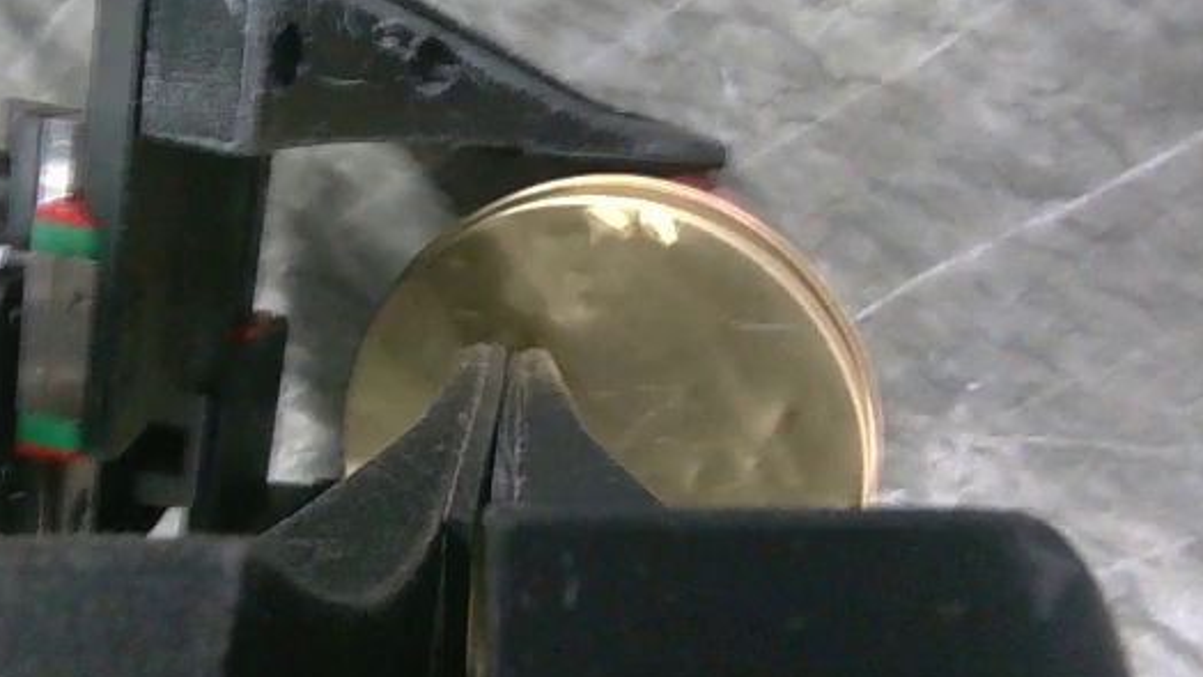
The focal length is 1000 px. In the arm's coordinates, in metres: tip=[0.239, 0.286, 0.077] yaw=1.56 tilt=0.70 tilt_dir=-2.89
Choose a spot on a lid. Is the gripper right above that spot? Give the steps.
Lid: pixel (687, 343)
Spot straight below the gripper: (596, 269)
Error right in the image ≈ 0.025 m
Error up in the image ≈ 0.004 m
Image right, in the arm's axes = (cos(yaw), sin(yaw)) = (cos(1.56), sin(1.56)) = (0.011, 1.000)
Image up, in the arm's axes = (-sin(yaw), cos(yaw)) = (-1.000, 0.011)
Move = error right × image right + error up × image up = 0.025 × (0.011, 1.000) + 0.004 × (-1.000, 0.011) = (-0.004, 0.025) m
Goal = tip + move = (0.239, 0.286) + (-0.004, 0.025) = (0.235, 0.311) m
Distance to move = √((-0.004)² + 0.025²) = 0.025 m
Lined up (within 0.02 m)? 0.025 ≥ 0.02, so no
